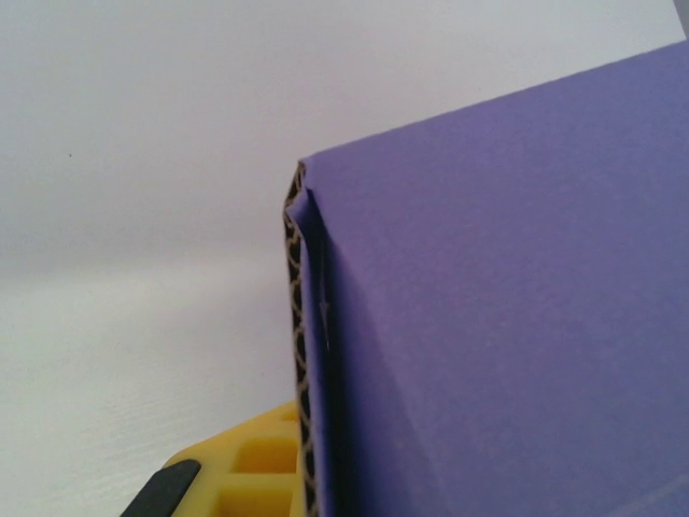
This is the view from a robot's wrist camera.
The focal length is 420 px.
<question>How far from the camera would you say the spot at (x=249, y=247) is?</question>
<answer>9.5 in</answer>
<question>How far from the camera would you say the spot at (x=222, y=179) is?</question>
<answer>9.6 in</answer>
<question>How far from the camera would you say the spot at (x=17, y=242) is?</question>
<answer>7.9 in</answer>
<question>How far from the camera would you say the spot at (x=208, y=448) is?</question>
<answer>2.6 in</answer>
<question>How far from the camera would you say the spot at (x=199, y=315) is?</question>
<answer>8.9 in</answer>
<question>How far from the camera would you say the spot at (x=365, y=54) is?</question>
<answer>11.8 in</answer>
